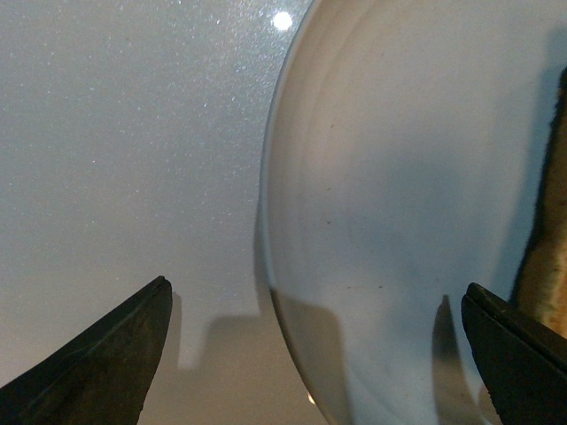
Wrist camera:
nearest to the jaws — the bread at (549, 266) or the plate at (390, 177)?
Answer: The plate is the closer one.
